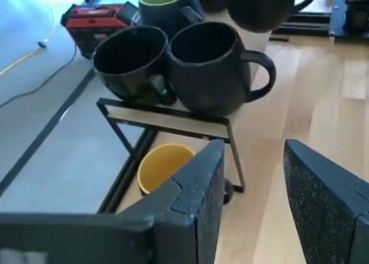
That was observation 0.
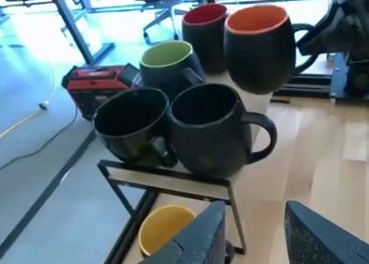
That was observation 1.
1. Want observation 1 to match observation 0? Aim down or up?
down
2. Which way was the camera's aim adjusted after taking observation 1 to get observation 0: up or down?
down
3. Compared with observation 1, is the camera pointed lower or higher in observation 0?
lower
